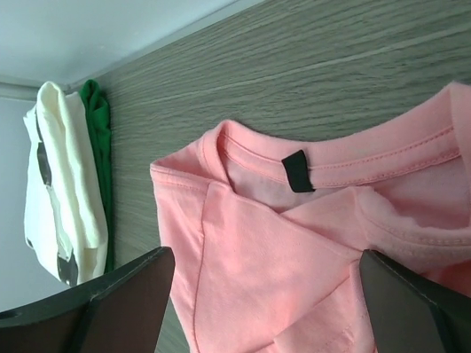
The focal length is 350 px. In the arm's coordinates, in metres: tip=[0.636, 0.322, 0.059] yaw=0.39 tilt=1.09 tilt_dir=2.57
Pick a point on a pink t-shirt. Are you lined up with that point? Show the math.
Pink t-shirt: pixel (443, 188)
Going straight down, the gripper lands at: (305, 248)
Gap right in the picture ≈ 0.061 m
Gap up in the picture ≈ 0.029 m
Picture right, in the arm's axes = (cos(yaw), sin(yaw)) = (cos(0.39), sin(0.39)) = (0.925, 0.380)
Picture up, in the arm's axes = (-sin(yaw), cos(yaw)) = (-0.380, 0.925)
Move = gap right * picture right + gap up * picture up = 0.061 * (0.925, 0.380) + 0.029 * (-0.380, 0.925) = (0.045, 0.050) m
New position = tip + move = (0.636, 0.322) + (0.045, 0.050) = (0.681, 0.372) m
Distance to move = sqrt(0.045^2 + 0.050^2) = 0.067 m
Lined up (within 0.02 m)? 0.067 >= 0.02, so no
